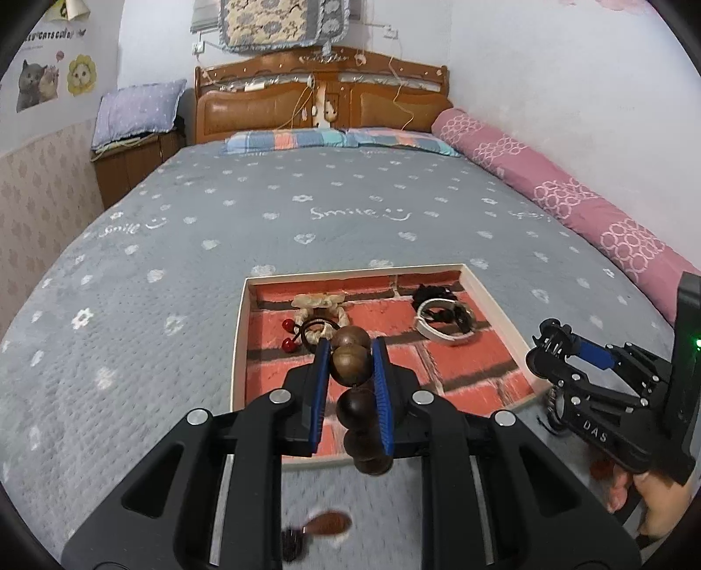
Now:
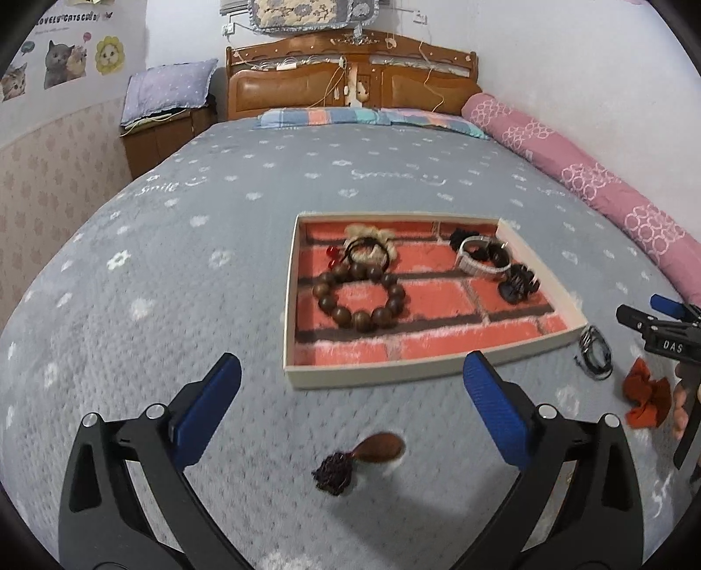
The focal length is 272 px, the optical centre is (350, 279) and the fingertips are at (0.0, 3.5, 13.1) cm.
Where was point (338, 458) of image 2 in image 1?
[289, 534]
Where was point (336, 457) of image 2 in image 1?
[287, 533]
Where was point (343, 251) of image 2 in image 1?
[293, 322]
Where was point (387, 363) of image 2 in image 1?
[330, 456]
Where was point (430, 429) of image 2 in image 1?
[375, 506]
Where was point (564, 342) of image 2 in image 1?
[525, 403]
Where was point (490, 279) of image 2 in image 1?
[449, 344]
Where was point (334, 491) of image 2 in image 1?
[288, 560]
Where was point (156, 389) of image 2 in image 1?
[127, 464]
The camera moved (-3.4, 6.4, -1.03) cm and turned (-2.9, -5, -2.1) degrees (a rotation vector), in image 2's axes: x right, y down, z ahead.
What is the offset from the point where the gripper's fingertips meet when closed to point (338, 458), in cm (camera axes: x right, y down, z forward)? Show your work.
In image 1: (289, 534)
Lens distortion: too large to triangulate
Depth by eye ≈ 15.9 cm
Right of the camera ≈ -0.8 cm
Down from the camera ≈ 12.4 cm
From the fingertips = (right, down, depth) - fingertips = (-0.8, 12.4, 15.9) - (0.0, 3.5, 13.1) = (-0.8, 8.9, 2.8) cm
Between the fingers? no
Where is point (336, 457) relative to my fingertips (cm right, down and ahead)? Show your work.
In image 1: (287, 533)
Lens distortion: too large to triangulate
Depth by eye ≈ 16.0 cm
Right of the camera ≈ -1.0 cm
Down from the camera ≈ 12.4 cm
From the fingertips = (right, down, depth) - fingertips = (-1.0, 12.4, 16.0) - (0.0, 3.5, 13.1) = (-1.0, 8.9, 2.9) cm
Between the fingers? no
